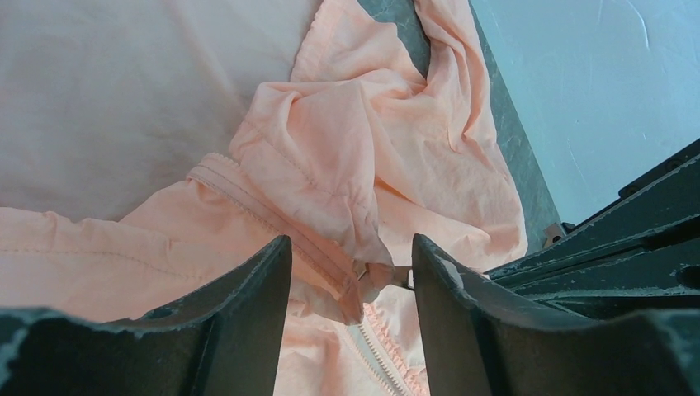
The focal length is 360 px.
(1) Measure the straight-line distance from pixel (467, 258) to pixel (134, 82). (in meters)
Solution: 0.316 meters
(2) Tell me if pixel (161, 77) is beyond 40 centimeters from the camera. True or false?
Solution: false
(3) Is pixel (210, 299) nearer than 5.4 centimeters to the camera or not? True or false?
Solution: false
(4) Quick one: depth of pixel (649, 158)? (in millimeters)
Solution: 507 millimeters
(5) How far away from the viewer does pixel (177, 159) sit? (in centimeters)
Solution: 21.8 centimeters
